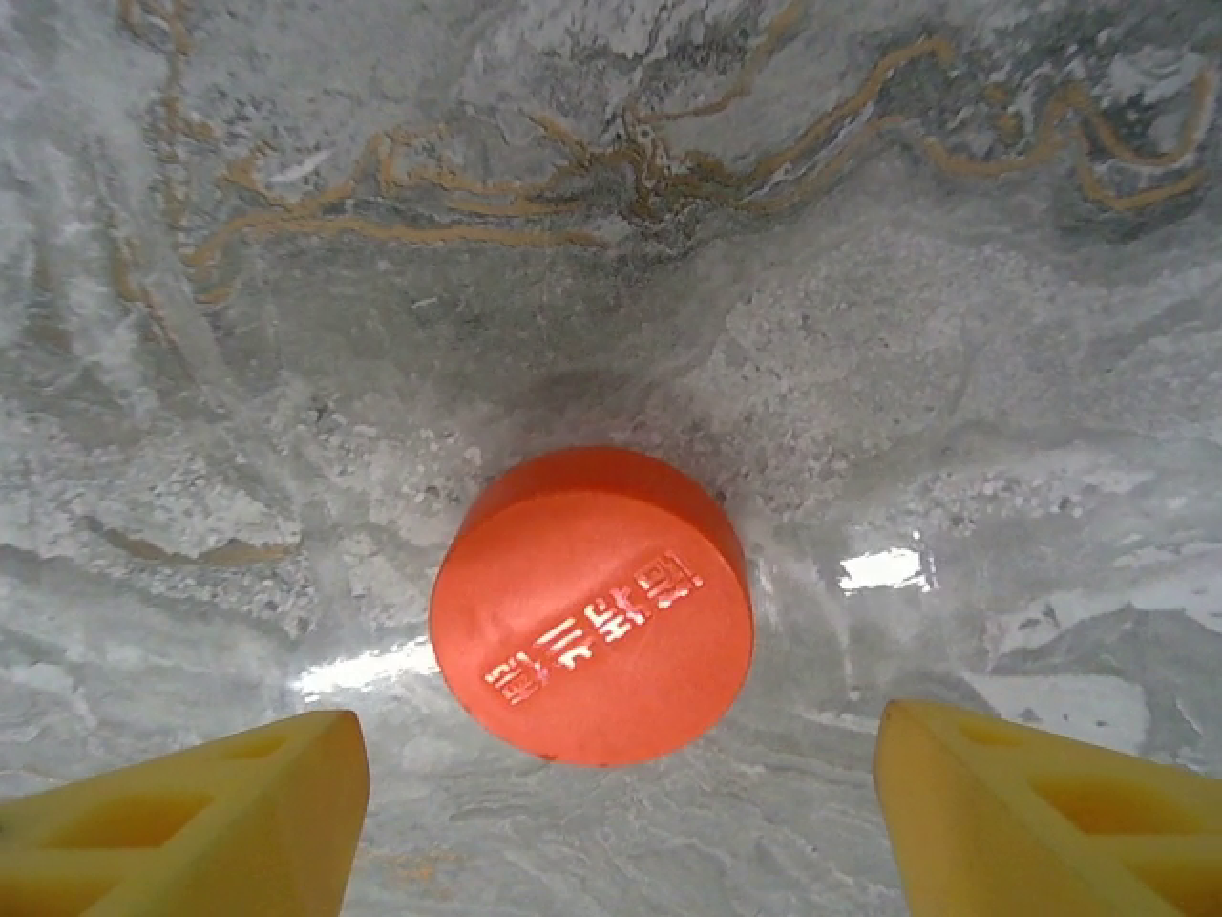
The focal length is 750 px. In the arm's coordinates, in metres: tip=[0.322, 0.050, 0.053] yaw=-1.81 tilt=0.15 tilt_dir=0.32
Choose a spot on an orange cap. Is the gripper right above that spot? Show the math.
Orange cap: at (589, 604)
Where the gripper would land: (632, 646)
Gap right in the picture ≈ -0.007 m
Gap up in the picture ≈ 0.008 m
Picture right, in the arm's axes = (cos(yaw), sin(yaw)) = (cos(-1.81), sin(-1.81)) = (-0.237, -0.972)
Picture up, in the arm's axes = (-sin(yaw), cos(yaw)) = (0.972, -0.237)
Move = gap right × picture right + gap up × picture up = -0.007 × (-0.237, -0.972) + 0.008 × (0.972, -0.237) = (0.009, 0.005) m
Target = tip + move = (0.322, 0.050) + (0.009, 0.005) = (0.331, 0.055) m
Distance to move = √(0.009² + 0.005²) = 0.010 m
Lined up (within 0.02 m)? 0.010 < 0.02, so yes
